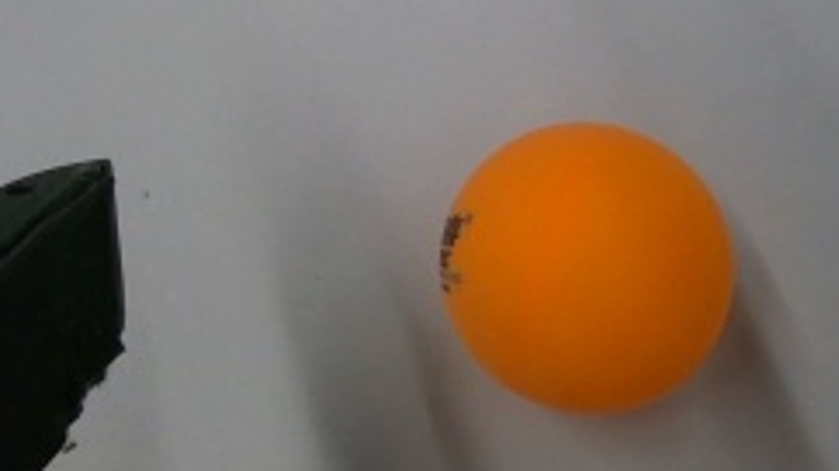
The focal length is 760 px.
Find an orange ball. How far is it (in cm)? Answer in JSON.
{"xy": [584, 261], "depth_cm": 8.8}
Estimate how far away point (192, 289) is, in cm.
13.1
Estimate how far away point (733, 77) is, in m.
0.132
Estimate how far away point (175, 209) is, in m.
0.137
